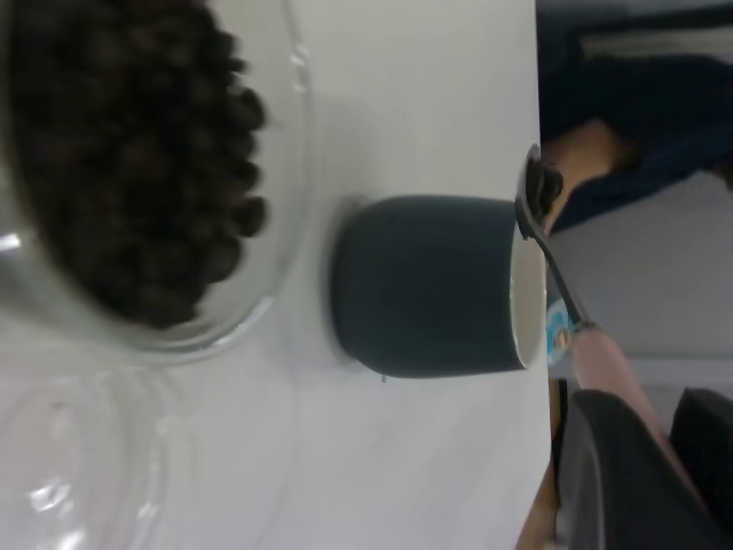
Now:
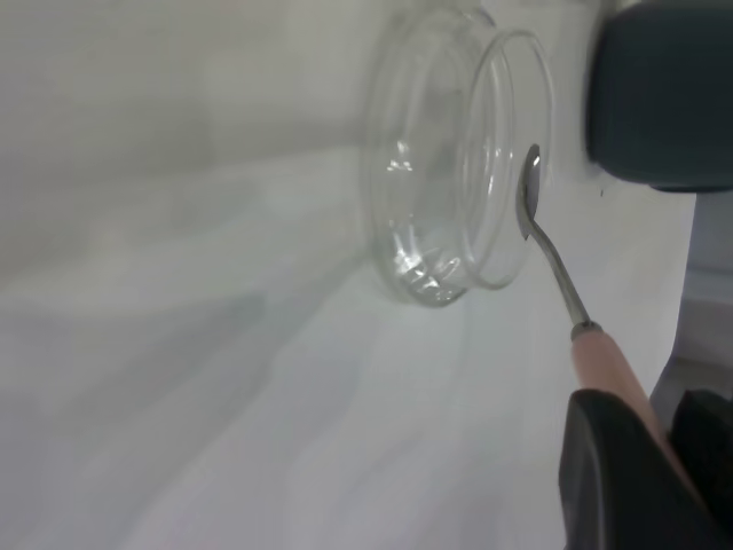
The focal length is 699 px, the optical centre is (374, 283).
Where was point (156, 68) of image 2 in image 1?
out of view
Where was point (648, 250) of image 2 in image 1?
[481, 390]
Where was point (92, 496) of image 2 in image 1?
out of view
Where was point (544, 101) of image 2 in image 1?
[254, 332]
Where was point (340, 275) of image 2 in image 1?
out of view
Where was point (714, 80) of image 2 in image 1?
[438, 283]
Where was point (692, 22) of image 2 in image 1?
[414, 222]
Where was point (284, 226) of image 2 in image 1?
out of view
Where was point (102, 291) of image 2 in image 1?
out of view
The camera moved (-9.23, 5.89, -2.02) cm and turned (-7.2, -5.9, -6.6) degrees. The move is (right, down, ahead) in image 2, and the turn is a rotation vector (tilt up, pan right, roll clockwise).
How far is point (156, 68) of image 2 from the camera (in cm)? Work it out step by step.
Match in image 1: out of view, so can't triangulate
Depth by eye: about 12.3 cm
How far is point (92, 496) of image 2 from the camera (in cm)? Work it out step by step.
Match in image 1: out of view, so can't triangulate
Depth by eye: about 12.5 cm
